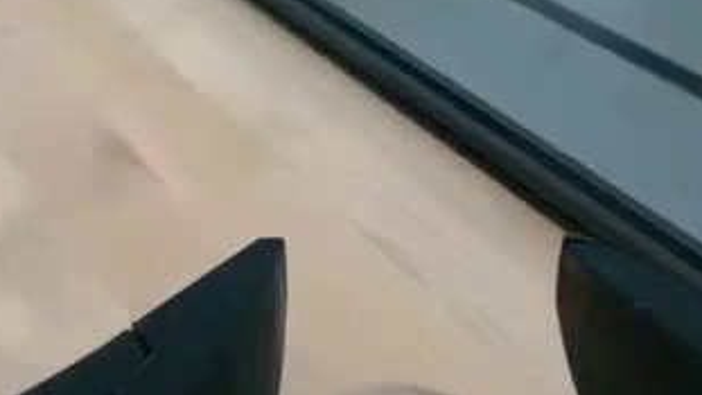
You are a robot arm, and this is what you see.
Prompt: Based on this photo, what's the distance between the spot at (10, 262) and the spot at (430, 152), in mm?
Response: 189 mm

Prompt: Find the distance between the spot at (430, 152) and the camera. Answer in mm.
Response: 338 mm

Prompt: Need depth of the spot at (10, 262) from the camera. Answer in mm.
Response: 308 mm

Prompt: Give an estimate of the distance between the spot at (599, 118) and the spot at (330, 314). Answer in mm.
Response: 1350 mm

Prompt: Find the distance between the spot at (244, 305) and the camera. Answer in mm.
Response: 82 mm

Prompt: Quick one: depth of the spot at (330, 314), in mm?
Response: 285 mm

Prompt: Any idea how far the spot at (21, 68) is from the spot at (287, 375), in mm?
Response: 240 mm

